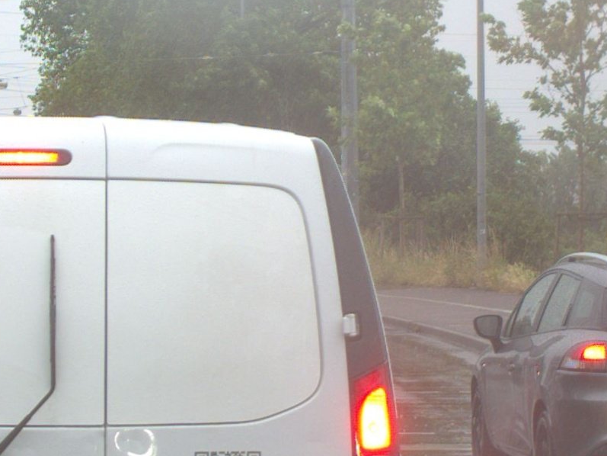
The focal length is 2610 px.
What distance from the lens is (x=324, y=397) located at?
5.82m

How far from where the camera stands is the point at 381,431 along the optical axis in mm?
6580

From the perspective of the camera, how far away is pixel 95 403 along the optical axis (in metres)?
5.75

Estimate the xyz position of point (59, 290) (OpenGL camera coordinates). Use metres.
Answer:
(-0.54, -0.14, -5.77)

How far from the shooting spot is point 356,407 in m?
5.84

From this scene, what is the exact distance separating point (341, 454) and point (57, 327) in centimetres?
69

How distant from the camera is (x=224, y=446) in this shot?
5.76 metres

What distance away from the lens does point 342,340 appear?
5838 mm

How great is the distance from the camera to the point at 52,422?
572 centimetres

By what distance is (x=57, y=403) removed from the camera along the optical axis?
5.74m

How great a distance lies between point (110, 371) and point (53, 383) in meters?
0.13

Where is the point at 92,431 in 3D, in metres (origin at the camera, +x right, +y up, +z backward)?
(-0.46, -0.44, -5.72)

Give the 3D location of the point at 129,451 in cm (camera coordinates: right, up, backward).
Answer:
(-38, -49, -575)

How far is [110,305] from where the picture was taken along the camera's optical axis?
5774 mm

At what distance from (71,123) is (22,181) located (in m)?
0.51
